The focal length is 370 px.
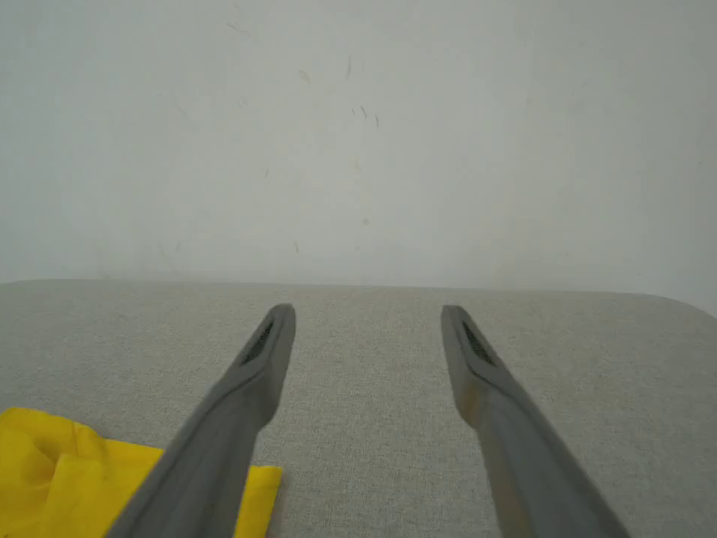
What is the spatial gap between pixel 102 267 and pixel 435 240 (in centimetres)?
66.6

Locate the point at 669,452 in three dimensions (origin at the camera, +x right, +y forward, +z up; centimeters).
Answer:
(21.7, 24.3, -12.8)

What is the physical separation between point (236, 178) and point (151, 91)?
167 mm

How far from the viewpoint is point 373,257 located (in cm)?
61.9

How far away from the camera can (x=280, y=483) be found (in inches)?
9.54

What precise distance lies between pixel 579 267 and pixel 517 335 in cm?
28.2

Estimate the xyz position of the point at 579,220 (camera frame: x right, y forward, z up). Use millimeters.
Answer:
(320, 521, 71)

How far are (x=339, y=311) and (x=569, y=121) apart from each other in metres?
0.38

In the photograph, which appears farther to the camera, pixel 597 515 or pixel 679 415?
pixel 679 415

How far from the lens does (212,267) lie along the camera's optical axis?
69.9 cm

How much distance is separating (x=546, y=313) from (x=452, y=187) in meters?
0.23

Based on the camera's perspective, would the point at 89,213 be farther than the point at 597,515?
Yes

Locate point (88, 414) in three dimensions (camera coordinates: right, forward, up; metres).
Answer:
(-0.221, 0.301, -0.119)

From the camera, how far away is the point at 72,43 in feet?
1.70

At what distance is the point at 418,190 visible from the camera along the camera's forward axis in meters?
0.55

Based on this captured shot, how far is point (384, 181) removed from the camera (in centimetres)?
54.7

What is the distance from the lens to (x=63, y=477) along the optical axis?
237mm

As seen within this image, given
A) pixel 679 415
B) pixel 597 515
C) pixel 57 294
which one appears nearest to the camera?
pixel 597 515

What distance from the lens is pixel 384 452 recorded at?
0.841 ft

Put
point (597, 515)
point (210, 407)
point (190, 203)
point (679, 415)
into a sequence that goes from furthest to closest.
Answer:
point (190, 203) → point (679, 415) → point (210, 407) → point (597, 515)

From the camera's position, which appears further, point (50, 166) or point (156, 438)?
point (50, 166)

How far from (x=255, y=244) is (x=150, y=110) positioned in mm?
255

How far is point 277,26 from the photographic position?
0.46m
